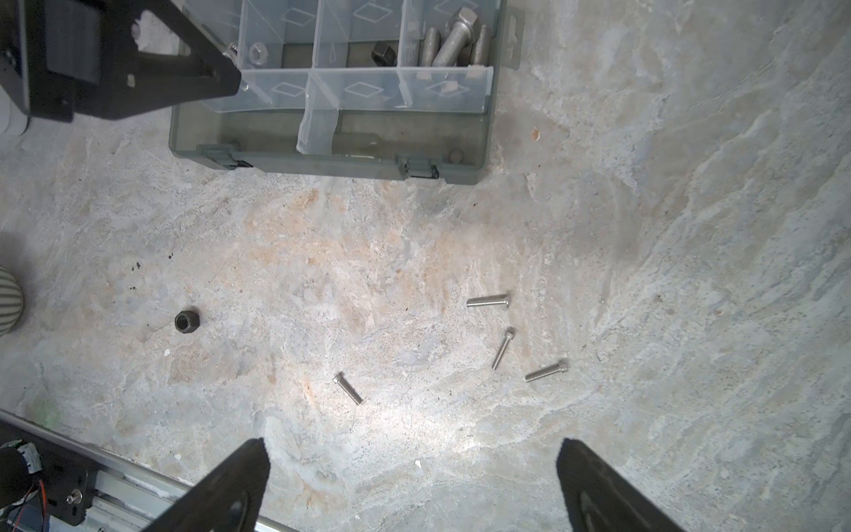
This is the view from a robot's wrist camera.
If the thin screw located at (509, 331) stays put and the black nut located at (187, 320) is nudged sideways toward it, is the black nut located at (187, 320) nudged right or left? Answer in JSON.
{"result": "right"}

If the image were rotated by two quarter turns, would the black nut located at (187, 320) sit on the right or left? Answer in JSON.
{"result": "right"}

